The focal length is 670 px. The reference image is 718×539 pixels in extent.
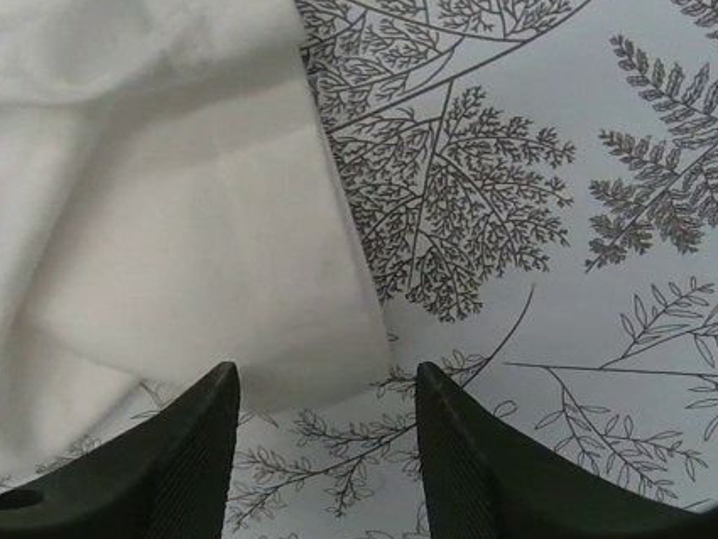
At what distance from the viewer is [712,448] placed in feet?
0.581

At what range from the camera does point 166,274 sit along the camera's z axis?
0.536ft

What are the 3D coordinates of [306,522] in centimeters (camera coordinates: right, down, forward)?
(-1.6, 7.5, 19.4)

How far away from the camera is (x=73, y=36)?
0.424 feet

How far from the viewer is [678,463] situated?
17.9cm

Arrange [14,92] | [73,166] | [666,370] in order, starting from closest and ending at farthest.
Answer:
1. [14,92]
2. [73,166]
3. [666,370]

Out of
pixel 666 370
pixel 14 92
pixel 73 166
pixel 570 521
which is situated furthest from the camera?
pixel 666 370

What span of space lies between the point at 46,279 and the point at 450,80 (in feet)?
0.361

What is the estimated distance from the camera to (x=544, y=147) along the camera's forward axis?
0.161m

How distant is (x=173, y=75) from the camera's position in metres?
0.137

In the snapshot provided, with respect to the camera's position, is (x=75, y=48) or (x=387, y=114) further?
(x=387, y=114)

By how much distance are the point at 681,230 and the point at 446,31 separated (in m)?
0.074

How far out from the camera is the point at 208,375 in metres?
0.134

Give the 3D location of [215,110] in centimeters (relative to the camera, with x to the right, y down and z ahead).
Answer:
(-3.4, -3.7, 15.6)

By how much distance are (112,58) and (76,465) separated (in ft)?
0.272

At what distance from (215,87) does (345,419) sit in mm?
94

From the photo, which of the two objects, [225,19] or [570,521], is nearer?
[570,521]

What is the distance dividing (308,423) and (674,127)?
0.392 ft

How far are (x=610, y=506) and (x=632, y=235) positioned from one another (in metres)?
0.106

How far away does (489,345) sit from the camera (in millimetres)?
175

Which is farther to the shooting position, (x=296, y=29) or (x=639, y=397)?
(x=639, y=397)

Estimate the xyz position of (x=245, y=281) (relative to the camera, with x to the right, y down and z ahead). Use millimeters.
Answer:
(-28, 3, 164)

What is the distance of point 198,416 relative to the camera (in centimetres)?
10.6
